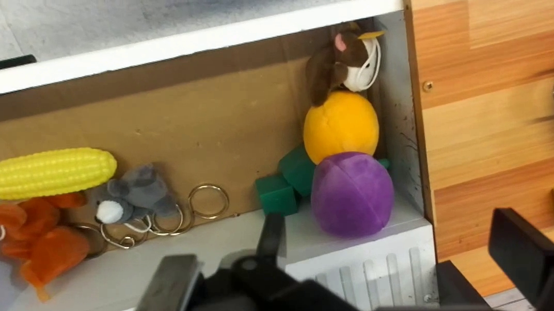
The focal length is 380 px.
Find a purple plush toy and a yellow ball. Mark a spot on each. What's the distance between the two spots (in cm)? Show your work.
Purple plush toy: pixel (352, 183), depth ≈ 27.4 cm
Yellow ball: pixel (341, 129), depth ≈ 30.0 cm
Offset in the image plane ≈ 4.4 cm
Depth offset = 30.0 - 27.4 = 2.6 cm
Straight-line distance = √(offset in the image plane² + depth offset²) = √(4.4² + 2.6²) = 5.1 cm
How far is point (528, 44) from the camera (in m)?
0.26
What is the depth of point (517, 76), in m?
0.27
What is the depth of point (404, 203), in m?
0.32
